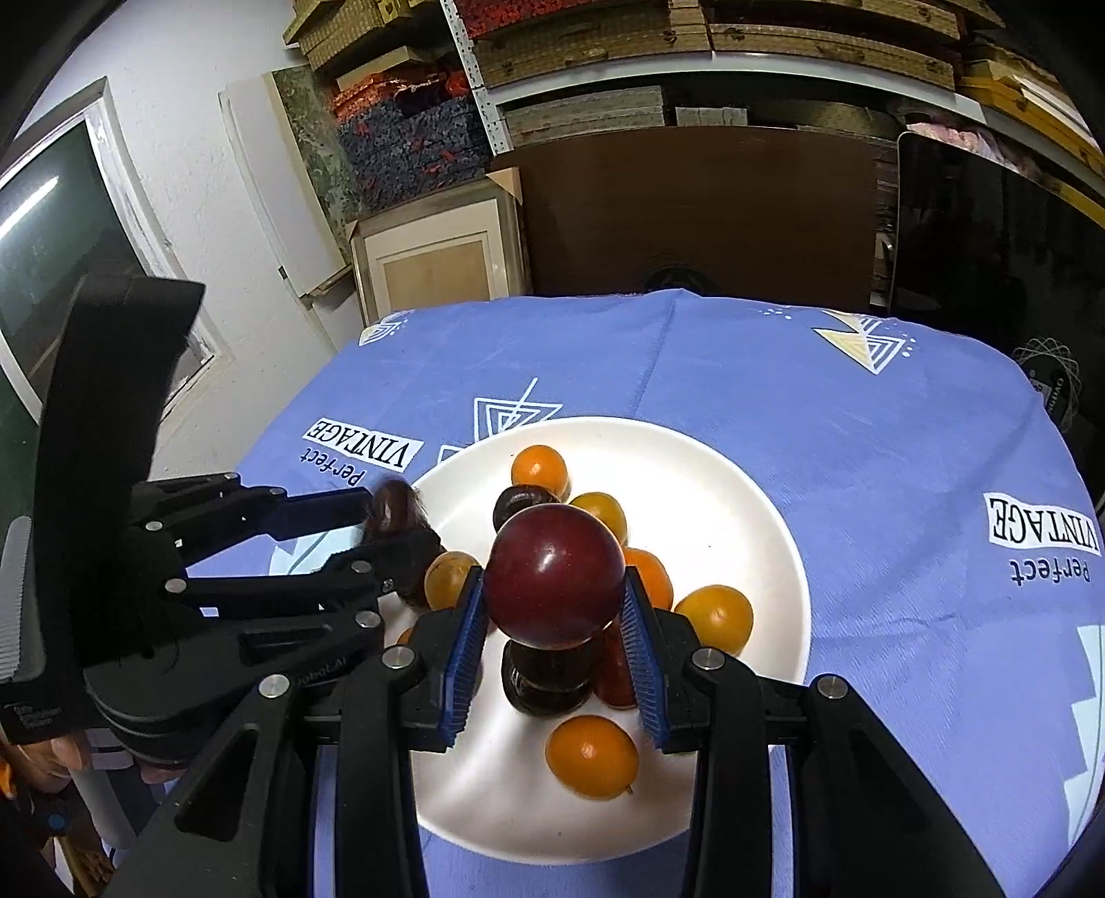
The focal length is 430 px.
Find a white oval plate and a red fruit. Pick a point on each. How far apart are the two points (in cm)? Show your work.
White oval plate: pixel (489, 796), depth ~ 15.8 cm
Red fruit: pixel (554, 572), depth ~ 9.9 cm
Offset across the image ~ 13.5 cm
Depth offset = 15.8 - 9.9 = 5.9 cm
Total distance = sqrt(offset across the image**2 + depth offset**2) = sqrt(13.5**2 + 5.9**2) = 14.7 cm
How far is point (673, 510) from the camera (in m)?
0.24
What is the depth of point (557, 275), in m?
1.01
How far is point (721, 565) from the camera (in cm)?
21.3
